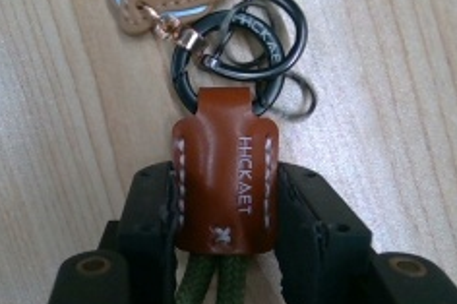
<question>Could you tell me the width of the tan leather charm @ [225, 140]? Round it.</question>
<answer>About 2 centimetres</answer>
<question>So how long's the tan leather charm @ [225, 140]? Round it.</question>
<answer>About 3 centimetres</answer>
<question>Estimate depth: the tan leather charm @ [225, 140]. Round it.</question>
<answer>About 9 centimetres</answer>
